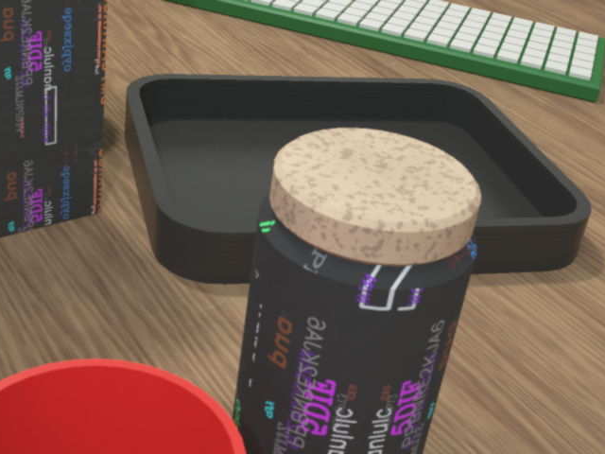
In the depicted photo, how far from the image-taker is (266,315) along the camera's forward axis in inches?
12.03

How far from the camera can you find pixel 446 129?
0.67 m

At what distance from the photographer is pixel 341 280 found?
0.28m

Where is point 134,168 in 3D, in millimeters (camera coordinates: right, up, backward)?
(-96, 33, -553)

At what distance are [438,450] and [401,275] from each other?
0.14 meters

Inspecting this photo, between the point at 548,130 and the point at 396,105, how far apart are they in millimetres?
117

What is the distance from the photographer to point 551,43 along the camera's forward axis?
822 millimetres

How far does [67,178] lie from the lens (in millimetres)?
493

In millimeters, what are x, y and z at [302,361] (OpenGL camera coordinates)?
(0, -42, -301)

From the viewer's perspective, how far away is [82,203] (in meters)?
0.51

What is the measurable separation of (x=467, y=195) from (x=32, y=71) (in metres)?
0.24

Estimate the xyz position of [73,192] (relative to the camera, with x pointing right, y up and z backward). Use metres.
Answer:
(-0.119, 0.018, -0.500)

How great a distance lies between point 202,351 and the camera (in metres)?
0.43

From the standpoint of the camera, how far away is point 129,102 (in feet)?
1.88

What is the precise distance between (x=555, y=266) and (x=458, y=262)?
252 millimetres

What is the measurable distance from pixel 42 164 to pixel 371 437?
24.6 cm

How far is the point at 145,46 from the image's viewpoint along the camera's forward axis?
2.404 ft

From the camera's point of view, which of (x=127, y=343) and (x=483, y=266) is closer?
(x=127, y=343)

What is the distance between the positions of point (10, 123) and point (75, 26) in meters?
0.06
